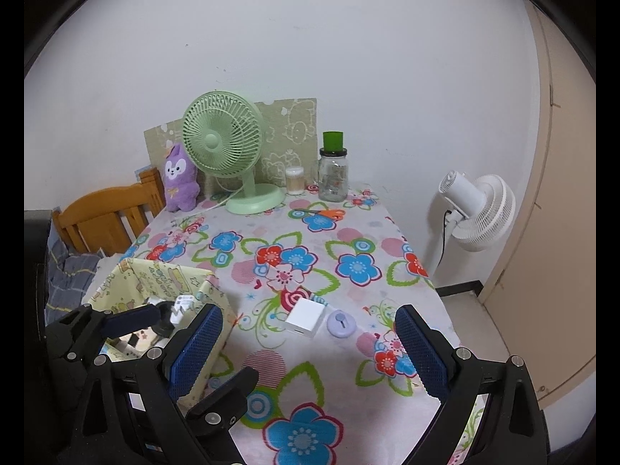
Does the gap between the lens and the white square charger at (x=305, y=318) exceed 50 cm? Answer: no
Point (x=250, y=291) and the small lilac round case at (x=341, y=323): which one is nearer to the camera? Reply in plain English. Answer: It's the small lilac round case at (x=341, y=323).
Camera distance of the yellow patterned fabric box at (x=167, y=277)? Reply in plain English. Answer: The yellow patterned fabric box at (x=167, y=277) sits about 26.7 cm away.
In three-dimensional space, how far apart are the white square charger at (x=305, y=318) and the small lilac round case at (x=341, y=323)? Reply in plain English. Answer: Just about 5.0 cm.
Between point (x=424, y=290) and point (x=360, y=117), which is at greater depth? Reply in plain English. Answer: Probably point (x=360, y=117).
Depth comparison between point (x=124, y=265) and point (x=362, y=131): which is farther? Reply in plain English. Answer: Point (x=362, y=131) lies farther out.
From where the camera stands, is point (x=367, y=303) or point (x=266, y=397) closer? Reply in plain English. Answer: point (x=266, y=397)
